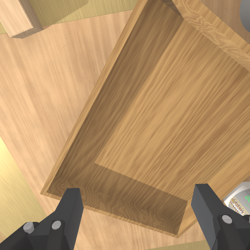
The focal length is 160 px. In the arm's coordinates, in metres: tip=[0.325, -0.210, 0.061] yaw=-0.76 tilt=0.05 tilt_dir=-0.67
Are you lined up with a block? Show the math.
Block: pixel (19, 18)
Where the gripper would land: (126, 127)
Error right in the image ≈ -0.092 m
Error up in the image ≈ 0.123 m
Image right, in the arm's axes = (cos(yaw), sin(yaw)) = (cos(-0.76), sin(-0.76)) = (0.725, -0.689)
Image up, in the arm's axes = (-sin(yaw), cos(yaw)) = (0.689, 0.725)
Move = error right × image right + error up × image up = -0.092 × (0.725, -0.689) + 0.123 × (0.689, 0.725) = (0.018, 0.153) m
New position = tip + move = (0.325, -0.210) + (0.018, 0.153) = (0.343, -0.057) m
Distance to move = √(0.018² + 0.153²) = 0.154 m
Lined up (within 0.02 m)? 0.154 ≥ 0.02, so no
